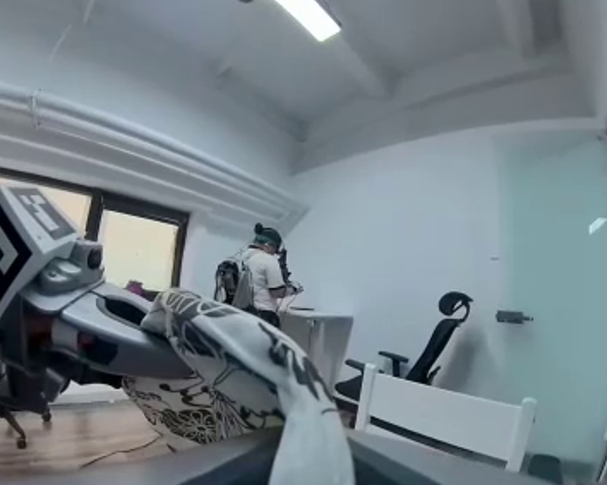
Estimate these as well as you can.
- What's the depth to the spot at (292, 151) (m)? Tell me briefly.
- Maybe 3.25m.
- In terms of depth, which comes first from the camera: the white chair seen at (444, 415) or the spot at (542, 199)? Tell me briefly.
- Should be the white chair seen at (444, 415).
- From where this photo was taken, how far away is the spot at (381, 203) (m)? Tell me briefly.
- It's 2.23m away.
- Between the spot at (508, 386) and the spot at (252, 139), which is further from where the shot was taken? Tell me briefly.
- That's the spot at (252, 139).
